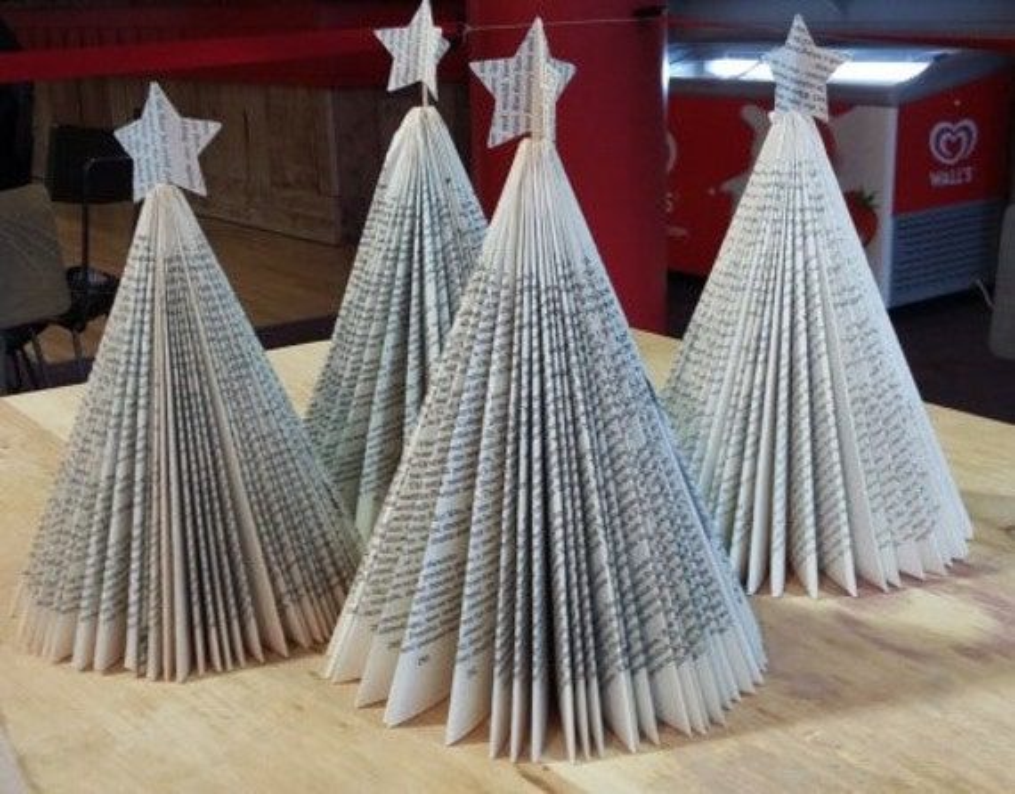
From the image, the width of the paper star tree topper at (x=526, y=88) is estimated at 3.7 centimetres.
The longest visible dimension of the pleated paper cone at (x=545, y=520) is 18.6 centimetres.
